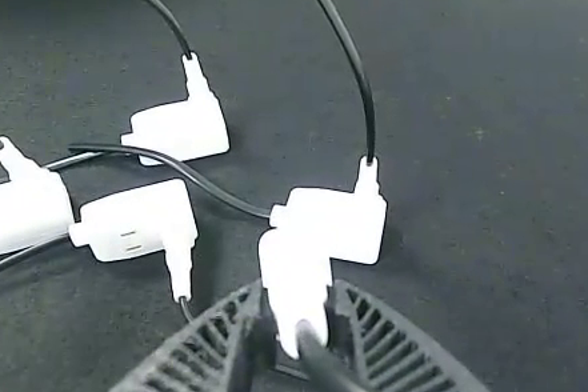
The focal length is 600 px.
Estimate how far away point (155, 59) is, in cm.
36.4
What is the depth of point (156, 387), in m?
0.09
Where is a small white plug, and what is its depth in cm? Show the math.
Position in the image: (128, 224)
Opposite edges: (98, 258), (197, 235)
Span in the image = √((197 − 98)² + (258 − 235)²) = 102 px
Real span ≈ 4.8 cm
Distance = focal length × real span ÷ span in the image = 600 × 4.8 ÷ 102 = 28.2 cm
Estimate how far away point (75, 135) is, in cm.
32.7
